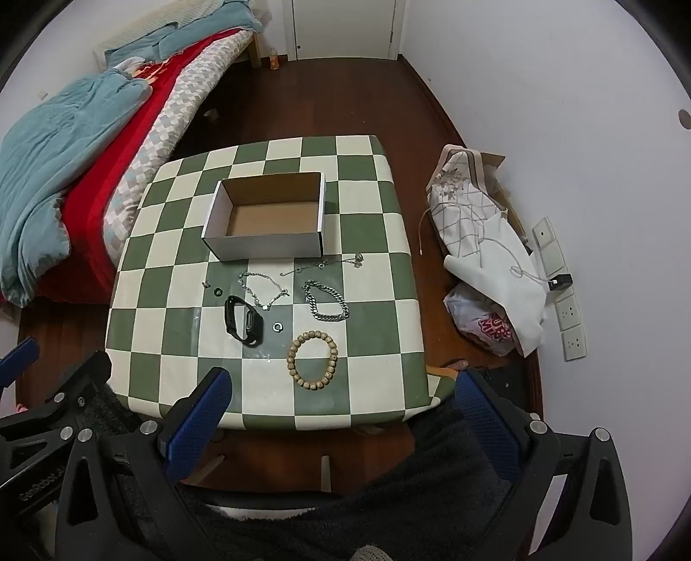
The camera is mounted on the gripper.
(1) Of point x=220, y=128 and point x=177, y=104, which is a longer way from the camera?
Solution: Point x=220, y=128.
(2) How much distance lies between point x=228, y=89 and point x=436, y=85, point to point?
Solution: 147.4 centimeters.
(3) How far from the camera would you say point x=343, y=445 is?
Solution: 71.0 centimeters.
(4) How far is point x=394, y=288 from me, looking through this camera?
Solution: 40.5 centimeters.
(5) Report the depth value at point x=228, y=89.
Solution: 142.0 centimeters.
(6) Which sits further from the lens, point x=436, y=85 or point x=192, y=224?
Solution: Point x=436, y=85.
